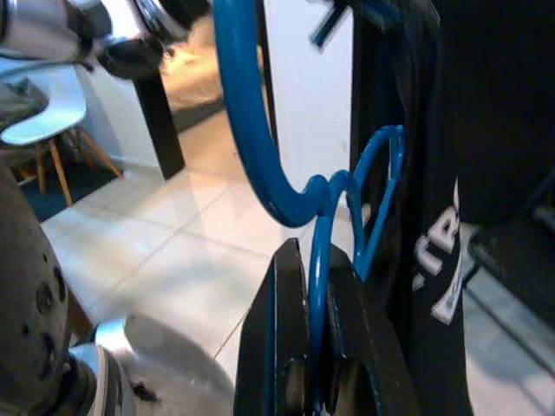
Which object has the greater depth, the point at (248, 340) or the point at (161, 382)?
A. the point at (161, 382) B. the point at (248, 340)
=> A
Which object has the greater depth, the point at (320, 308) or the point at (107, 380)?
A. the point at (320, 308) B. the point at (107, 380)
=> B
Which object has the greater depth, the point at (101, 334) or the point at (340, 259)?
A. the point at (340, 259) B. the point at (101, 334)
=> B
From where this photo was taken, how far away is the point at (113, 68)?
A. 25 in B. 7 in C. 14 in D. 4 in
=> C
